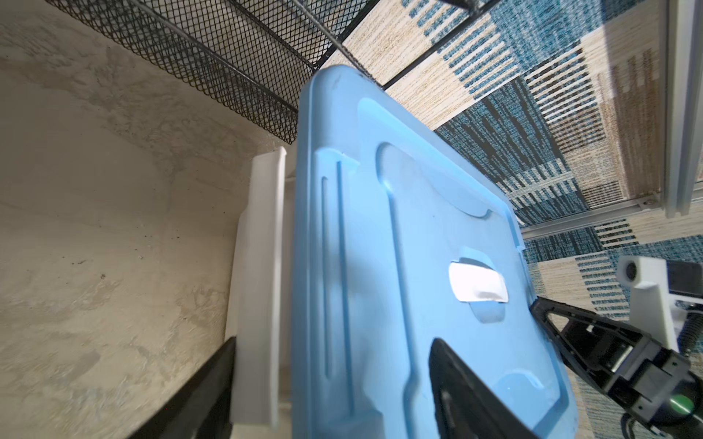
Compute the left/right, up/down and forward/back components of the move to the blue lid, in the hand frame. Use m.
right 0.037; up 0.024; forward 0.065
